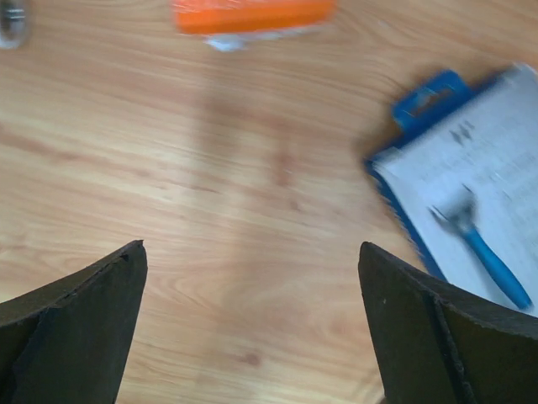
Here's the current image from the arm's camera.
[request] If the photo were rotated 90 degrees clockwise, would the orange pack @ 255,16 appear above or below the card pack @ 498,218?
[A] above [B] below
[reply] A
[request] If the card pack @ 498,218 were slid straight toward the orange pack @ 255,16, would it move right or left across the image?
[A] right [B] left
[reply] B
